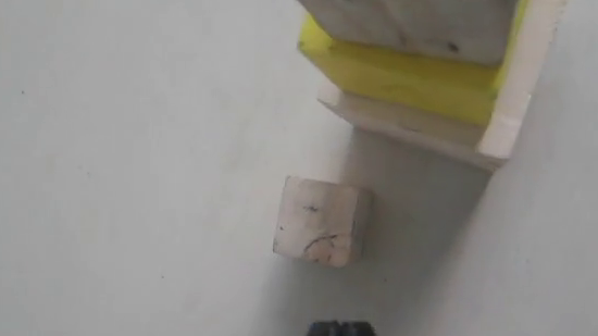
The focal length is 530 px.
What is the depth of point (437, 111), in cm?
19.1
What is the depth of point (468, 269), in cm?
28.3
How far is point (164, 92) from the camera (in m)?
0.32
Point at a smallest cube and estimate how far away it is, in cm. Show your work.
Pixel: (323, 215)
Endpoints: (314, 261), (330, 183)
Size in the image = √((330 - 314)² + (261 - 183)²) = 80 px
True size ≈ 3.9 cm
Depth = focal length × true size / size in the image = 530 × 3.9 / 80 = 25.8 cm
